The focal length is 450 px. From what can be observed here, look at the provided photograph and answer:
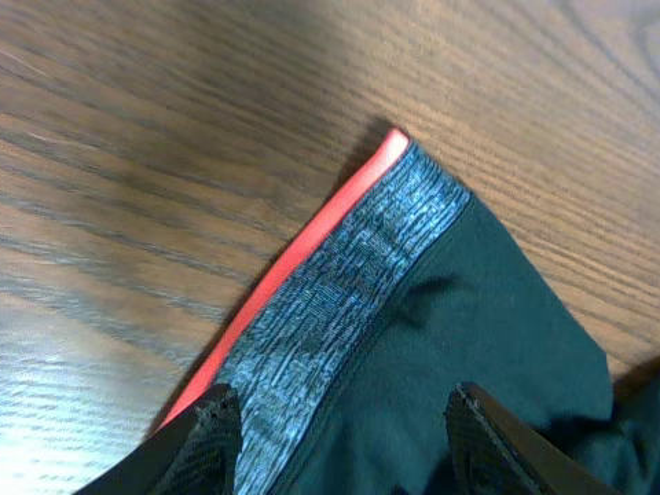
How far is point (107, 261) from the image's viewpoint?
0.515 ft

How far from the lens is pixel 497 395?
0.223 metres

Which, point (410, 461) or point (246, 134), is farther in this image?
point (410, 461)

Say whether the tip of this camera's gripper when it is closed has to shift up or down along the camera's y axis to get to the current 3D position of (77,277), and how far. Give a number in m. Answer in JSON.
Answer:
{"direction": "up", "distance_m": 0.024}

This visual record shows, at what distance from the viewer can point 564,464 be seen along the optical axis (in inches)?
2.33

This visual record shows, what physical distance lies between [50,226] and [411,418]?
163 mm

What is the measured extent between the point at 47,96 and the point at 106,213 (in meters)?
0.042

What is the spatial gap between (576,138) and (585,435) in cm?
16.8

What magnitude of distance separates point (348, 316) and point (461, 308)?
0.060m

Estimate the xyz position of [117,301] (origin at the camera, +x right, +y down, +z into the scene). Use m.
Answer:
(-0.074, 0.019, 0.158)

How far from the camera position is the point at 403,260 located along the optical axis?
20.0cm

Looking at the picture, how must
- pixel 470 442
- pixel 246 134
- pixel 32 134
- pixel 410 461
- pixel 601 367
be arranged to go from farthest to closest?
pixel 601 367 → pixel 410 461 → pixel 246 134 → pixel 32 134 → pixel 470 442

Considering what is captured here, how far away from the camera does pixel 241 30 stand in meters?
0.176

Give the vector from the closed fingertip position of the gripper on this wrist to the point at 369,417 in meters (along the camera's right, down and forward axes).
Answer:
(0.014, 0.039, 0.096)

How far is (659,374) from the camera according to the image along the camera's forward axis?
0.276 meters

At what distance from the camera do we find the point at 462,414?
3.33 inches

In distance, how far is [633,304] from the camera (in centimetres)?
26.9

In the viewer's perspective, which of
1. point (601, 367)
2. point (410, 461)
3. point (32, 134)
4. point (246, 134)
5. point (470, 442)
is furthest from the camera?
point (601, 367)

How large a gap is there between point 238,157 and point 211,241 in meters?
0.034

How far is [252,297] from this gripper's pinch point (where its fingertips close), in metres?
0.088

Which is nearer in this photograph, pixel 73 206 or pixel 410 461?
pixel 73 206

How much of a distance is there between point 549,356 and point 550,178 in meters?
0.098

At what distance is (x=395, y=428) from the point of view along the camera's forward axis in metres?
0.195

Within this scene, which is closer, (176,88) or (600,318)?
(176,88)

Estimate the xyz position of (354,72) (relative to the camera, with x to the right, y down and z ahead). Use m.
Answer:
(0.011, -0.077, 0.195)

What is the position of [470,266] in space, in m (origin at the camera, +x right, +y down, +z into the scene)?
(0.069, 0.009, 0.215)

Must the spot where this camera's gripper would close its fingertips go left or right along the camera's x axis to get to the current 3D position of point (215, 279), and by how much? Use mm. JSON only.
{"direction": "left", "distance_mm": 46}
